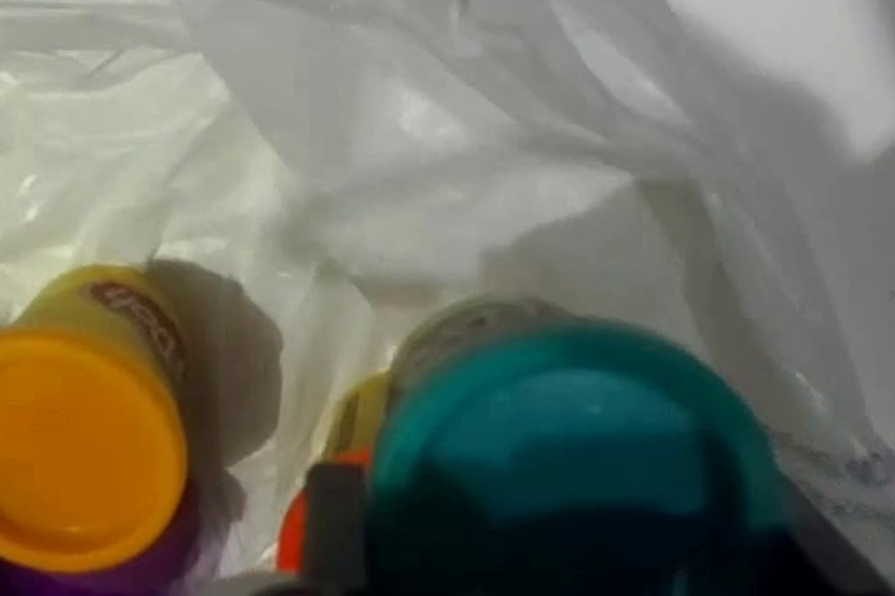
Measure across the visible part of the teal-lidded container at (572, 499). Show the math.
True span ≈ 4.7 cm
Opposite edges: (367, 480), (753, 583)
Span in pixels = sqrt((753 - 367)^2 + (583 - 480)^2) = 400 px
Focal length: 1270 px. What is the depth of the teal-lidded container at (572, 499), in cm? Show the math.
Distance = focal length * true span / span in pixels = 1270 * 4.7 / 400 = 14.9 cm
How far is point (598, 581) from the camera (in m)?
0.152
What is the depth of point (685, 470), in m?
0.149
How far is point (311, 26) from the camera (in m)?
0.216
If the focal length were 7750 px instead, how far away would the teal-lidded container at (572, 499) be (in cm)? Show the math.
Distance = focal length * true span / span in pixels = 7750 * 4.7 / 400 = 91.1 cm
